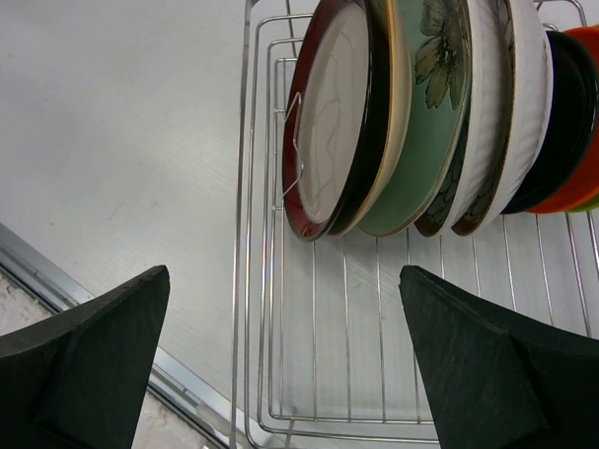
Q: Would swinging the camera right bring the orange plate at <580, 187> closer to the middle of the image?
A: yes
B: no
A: A
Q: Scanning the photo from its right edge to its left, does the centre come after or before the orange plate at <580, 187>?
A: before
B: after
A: B
